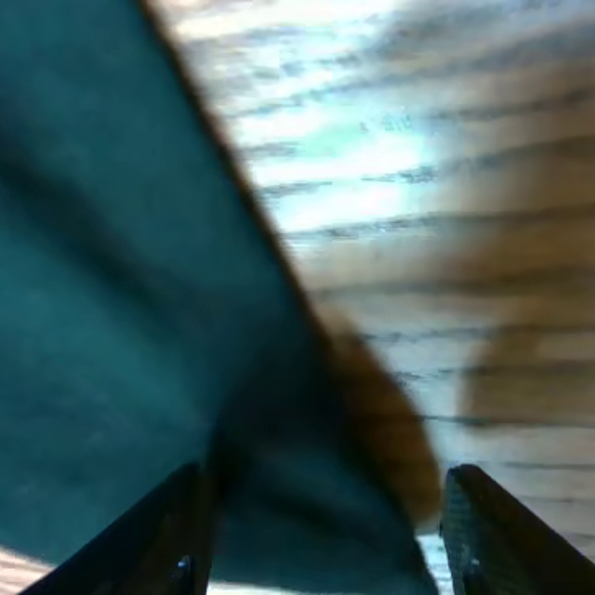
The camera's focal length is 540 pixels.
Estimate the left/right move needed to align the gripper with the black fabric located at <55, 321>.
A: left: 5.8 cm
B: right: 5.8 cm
A
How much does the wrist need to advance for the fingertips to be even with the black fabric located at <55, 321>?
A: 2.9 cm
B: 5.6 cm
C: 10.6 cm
A
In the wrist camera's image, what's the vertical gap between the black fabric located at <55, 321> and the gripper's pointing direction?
Up: 1.9 cm
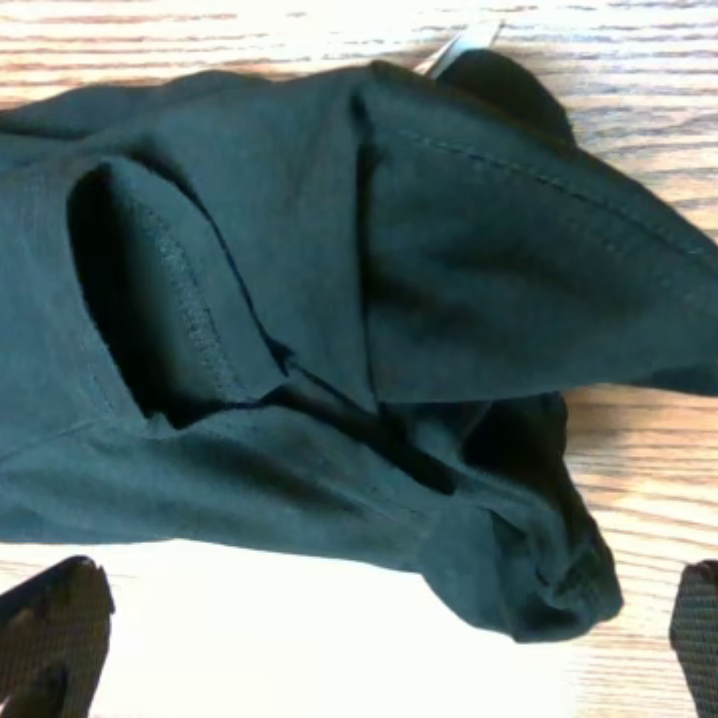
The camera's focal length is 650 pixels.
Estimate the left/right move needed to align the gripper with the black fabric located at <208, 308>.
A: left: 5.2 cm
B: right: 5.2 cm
A
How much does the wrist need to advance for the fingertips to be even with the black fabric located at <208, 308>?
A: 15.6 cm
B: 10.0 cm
B
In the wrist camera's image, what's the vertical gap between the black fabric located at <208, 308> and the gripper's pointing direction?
Up: 0.7 cm
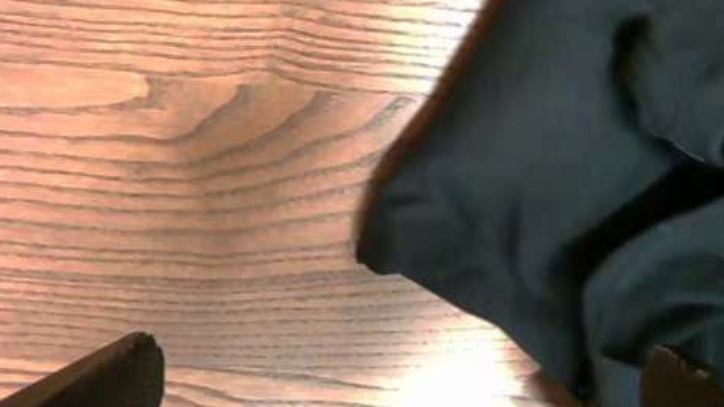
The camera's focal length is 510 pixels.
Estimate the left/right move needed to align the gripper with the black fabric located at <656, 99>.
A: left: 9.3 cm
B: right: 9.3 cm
B
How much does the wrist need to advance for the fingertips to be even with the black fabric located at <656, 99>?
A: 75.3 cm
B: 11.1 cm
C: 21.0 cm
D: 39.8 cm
B
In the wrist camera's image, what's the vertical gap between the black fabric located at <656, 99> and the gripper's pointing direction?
Up: 1.8 cm
